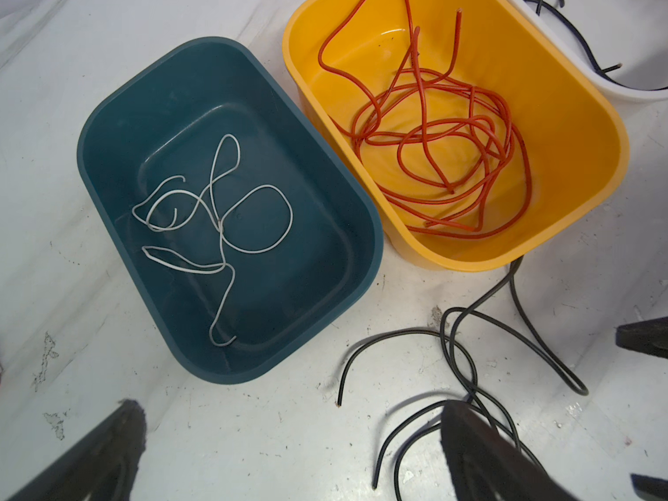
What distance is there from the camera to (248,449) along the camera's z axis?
0.229 meters

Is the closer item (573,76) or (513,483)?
(513,483)

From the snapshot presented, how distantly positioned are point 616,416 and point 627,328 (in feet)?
0.358

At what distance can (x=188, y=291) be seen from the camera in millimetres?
243

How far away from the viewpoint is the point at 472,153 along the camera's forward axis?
0.286 metres

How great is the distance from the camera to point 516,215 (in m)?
0.273

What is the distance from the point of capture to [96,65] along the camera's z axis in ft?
1.006

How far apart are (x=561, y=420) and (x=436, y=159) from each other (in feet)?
0.696

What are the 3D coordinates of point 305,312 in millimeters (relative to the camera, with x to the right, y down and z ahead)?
(-26, 49, 249)

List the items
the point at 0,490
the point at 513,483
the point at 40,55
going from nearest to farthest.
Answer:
the point at 513,483 < the point at 0,490 < the point at 40,55

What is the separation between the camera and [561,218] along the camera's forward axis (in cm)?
20.7

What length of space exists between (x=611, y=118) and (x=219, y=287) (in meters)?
0.304

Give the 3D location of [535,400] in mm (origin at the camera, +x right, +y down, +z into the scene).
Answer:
(148, 105, 244)

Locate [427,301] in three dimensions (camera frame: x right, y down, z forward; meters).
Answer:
(0.075, 0.039, 0.258)

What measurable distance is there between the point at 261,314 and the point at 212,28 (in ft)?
0.996

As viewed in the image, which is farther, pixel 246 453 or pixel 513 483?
pixel 246 453

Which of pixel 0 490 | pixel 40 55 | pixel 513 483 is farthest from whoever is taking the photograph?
pixel 40 55

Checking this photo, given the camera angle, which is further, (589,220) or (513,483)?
(589,220)

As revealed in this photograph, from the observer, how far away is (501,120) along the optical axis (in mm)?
285

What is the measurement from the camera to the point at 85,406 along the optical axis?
0.231 m

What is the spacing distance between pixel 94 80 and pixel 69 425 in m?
0.335

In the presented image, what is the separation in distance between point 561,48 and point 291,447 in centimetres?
33.9

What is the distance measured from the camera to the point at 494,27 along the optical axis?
0.835 feet
